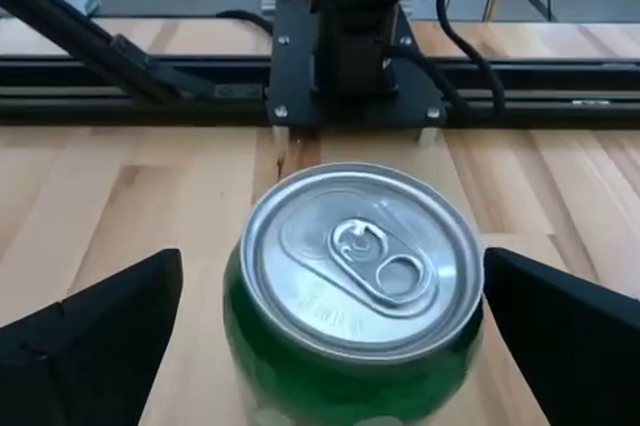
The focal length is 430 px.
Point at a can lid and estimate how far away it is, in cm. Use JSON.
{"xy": [362, 262], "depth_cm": 9.7}
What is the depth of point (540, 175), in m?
0.29
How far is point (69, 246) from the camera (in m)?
0.25
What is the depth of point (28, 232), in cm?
25.6
